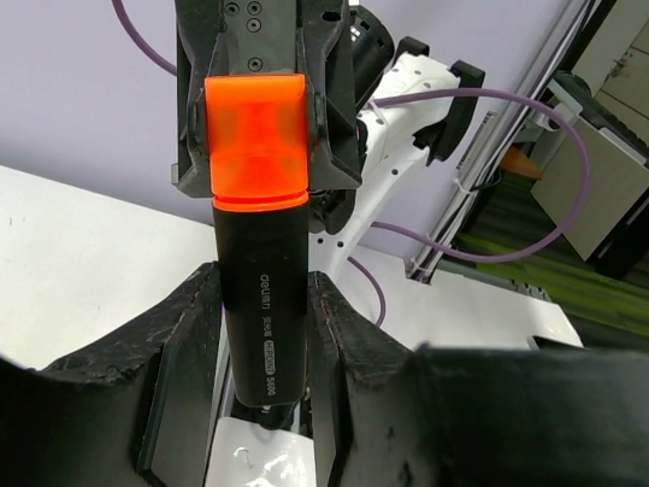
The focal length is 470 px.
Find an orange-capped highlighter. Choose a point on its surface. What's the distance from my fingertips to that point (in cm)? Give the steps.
Where the fingertips would meet: at (263, 280), depth ~ 14.9 cm
Orange-capped highlighter: at (254, 113), depth ~ 12.2 cm
Forward = object depth - fingertip depth = 12.2 - 14.9 = -2.7 cm
Right of the fingertips ~ -0.1 cm
Down from the fingertips ~ -4.6 cm
Straight-line distance = sqrt(forward**2 + right**2 + down**2) = sqrt((-2.7)**2 + (-0.1)**2 + (-4.6)**2) = 5.3 cm
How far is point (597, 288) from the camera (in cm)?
276.9
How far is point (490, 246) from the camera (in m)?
2.793
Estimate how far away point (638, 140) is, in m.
0.633
